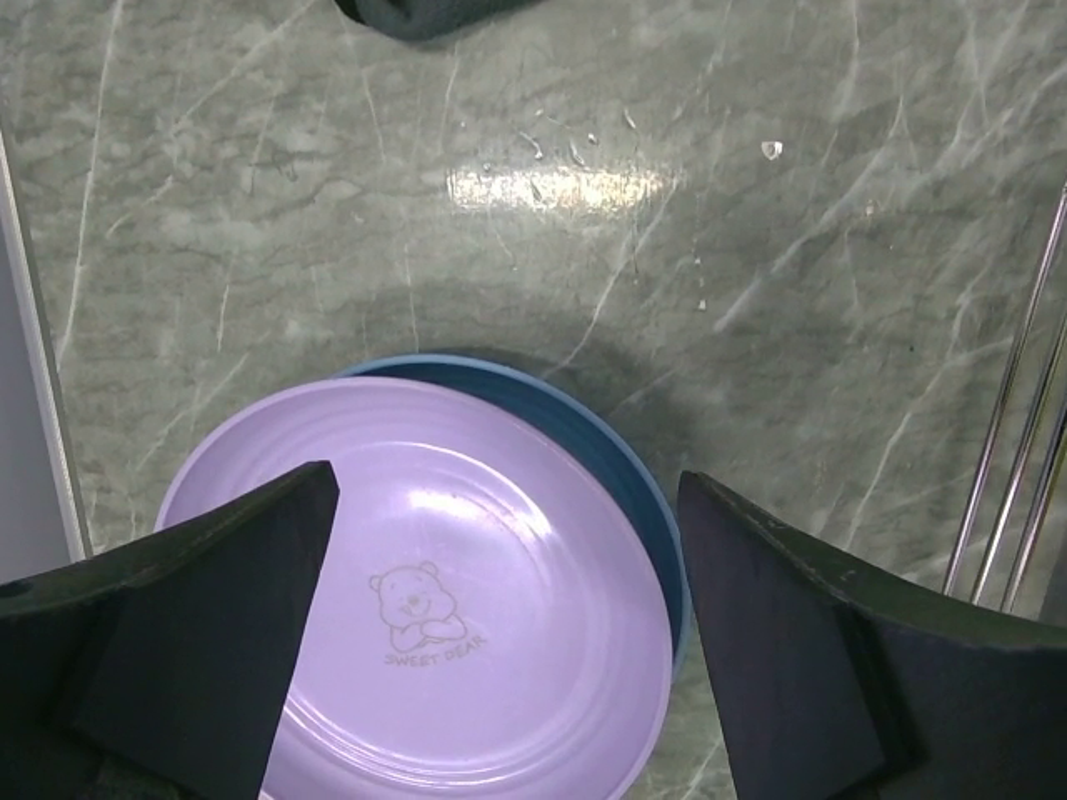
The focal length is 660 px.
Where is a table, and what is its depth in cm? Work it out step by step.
Position in the image: (500, 217)
Edges: (42, 294), (1029, 294)
Span in the image = 1029 − 42 = 987 px
True span ≈ 41.6 cm
Depth = focal length × true span ÷ span in the image = 660 × 41.6 ÷ 987 = 27.8 cm
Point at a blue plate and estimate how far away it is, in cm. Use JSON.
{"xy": [629, 484], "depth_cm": 24.2}
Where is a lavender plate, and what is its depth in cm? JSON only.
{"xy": [450, 617], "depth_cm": 25.8}
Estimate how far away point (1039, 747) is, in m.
0.048
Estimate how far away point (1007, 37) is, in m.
0.208
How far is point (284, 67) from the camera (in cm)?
25.7
